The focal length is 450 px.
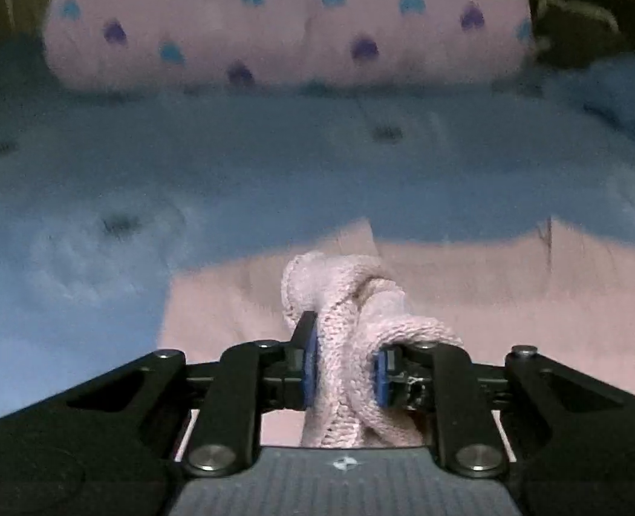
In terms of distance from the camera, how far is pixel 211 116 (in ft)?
2.105

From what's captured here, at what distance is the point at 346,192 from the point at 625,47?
992 mm

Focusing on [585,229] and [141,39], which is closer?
[585,229]

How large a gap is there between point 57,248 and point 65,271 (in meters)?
0.043

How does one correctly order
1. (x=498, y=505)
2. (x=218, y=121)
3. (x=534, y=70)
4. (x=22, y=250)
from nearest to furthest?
1. (x=498, y=505)
2. (x=22, y=250)
3. (x=218, y=121)
4. (x=534, y=70)

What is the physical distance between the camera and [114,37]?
25.24 inches

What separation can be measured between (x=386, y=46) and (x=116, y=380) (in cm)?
68.2

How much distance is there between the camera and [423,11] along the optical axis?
0.620 meters

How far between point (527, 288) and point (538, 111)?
19.41 inches

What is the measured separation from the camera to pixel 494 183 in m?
0.458

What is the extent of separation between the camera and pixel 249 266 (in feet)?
1.110

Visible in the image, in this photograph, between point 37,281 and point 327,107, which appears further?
point 327,107

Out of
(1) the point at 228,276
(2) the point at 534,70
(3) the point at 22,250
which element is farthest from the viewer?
(2) the point at 534,70

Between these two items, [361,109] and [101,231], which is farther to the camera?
[361,109]

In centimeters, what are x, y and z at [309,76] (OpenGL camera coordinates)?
(-1.5, 28.9, -68.5)

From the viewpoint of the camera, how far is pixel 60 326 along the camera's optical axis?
29.7 cm

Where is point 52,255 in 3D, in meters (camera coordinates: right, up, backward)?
(-0.246, -0.003, -0.368)

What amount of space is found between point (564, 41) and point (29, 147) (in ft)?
3.888

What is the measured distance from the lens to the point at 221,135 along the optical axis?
58.6 centimetres

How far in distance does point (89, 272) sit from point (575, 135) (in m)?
0.654

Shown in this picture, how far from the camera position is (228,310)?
305 millimetres

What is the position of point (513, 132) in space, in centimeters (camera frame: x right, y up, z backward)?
(28.2, 17.9, -59.1)

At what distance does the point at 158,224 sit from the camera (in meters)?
0.405
